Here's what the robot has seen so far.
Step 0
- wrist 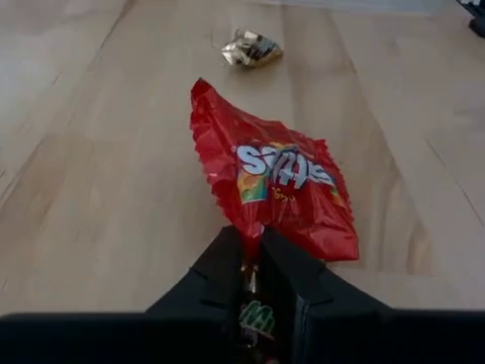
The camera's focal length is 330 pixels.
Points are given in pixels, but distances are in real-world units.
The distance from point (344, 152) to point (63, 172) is 14 cm.
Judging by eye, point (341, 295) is 6 cm from the camera.
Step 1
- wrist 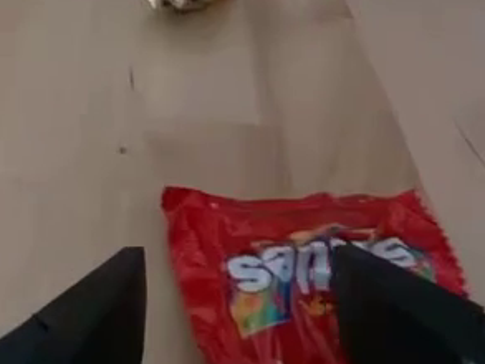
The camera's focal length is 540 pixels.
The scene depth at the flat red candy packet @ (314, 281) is 13 cm.
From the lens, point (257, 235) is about 14 cm away.
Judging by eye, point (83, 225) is 14 cm from the camera.
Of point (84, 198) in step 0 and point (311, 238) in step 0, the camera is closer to point (311, 238) in step 0.
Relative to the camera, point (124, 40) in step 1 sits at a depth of 20 cm.
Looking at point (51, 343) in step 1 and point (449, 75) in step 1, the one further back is point (449, 75) in step 1.
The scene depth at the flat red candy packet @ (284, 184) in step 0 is 11 cm.
